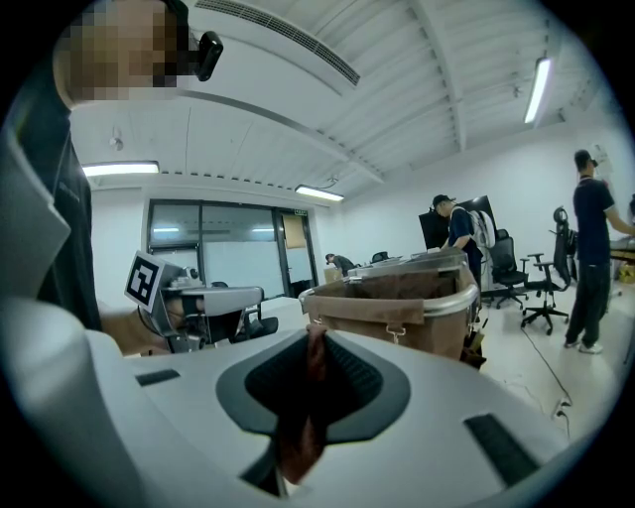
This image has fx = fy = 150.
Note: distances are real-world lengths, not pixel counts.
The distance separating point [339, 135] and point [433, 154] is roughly two hundred fifteen centimetres.
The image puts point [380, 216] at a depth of three hundred twenty-three centimetres.
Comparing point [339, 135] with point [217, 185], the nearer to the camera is point [339, 135].
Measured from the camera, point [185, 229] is two hundred twenty-two centimetres away.
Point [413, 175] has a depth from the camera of two hundred sixty-eight centimetres.
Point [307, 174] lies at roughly two hundred seventy-eight centimetres from the camera.
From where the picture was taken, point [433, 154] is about two hundred thirty-one centimetres away.
